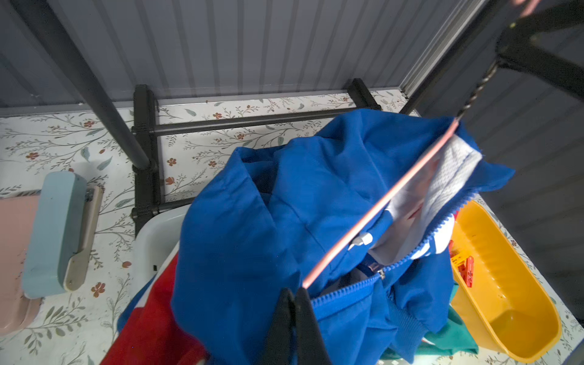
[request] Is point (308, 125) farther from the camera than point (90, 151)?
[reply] yep
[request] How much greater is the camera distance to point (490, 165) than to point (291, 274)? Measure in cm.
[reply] 5.1 centimeters
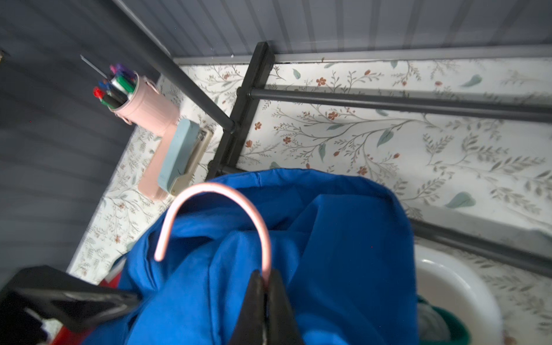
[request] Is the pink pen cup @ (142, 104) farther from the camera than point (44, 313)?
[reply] yep
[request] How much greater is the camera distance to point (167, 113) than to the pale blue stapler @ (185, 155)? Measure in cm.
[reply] 6.9 centimeters
